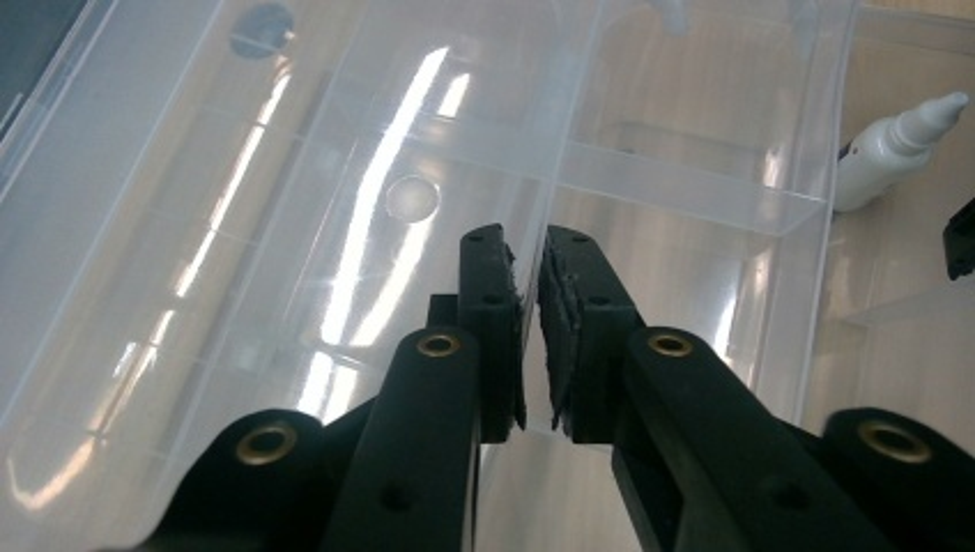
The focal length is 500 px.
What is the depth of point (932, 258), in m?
0.274
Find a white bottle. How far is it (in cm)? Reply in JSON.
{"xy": [902, 148], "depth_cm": 23.0}
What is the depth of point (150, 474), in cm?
28.7
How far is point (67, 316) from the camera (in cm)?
31.9
